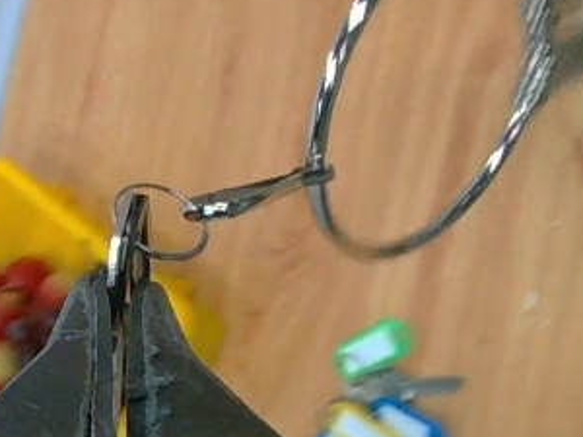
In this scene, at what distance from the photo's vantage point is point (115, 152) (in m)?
0.629

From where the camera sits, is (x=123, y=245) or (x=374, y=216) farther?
(x=374, y=216)

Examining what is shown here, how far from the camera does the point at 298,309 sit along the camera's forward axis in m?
0.517

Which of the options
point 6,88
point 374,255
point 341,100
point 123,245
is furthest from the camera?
point 6,88

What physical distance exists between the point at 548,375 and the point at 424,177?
121 millimetres

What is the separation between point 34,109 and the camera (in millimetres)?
698

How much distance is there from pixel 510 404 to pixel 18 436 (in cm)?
39.1

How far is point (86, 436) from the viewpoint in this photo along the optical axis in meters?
0.079

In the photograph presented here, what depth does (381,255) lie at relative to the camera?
48.3 cm

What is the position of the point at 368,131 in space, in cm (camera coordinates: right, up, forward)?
(4.2, 5.1, 50.7)

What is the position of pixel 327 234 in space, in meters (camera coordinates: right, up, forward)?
(0.018, -0.009, 0.495)

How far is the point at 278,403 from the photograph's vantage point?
1.687 ft

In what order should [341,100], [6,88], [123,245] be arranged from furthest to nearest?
[6,88], [341,100], [123,245]

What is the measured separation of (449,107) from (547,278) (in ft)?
0.347

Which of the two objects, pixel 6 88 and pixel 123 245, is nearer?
pixel 123 245

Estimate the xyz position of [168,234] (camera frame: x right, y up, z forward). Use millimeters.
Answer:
(-88, -11, 586)

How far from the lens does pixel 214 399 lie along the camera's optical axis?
0.092m

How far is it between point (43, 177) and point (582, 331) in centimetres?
43.1

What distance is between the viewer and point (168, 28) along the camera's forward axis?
616 millimetres

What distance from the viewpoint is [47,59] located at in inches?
27.50

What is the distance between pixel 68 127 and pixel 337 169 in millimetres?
263

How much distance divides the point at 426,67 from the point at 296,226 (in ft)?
0.395
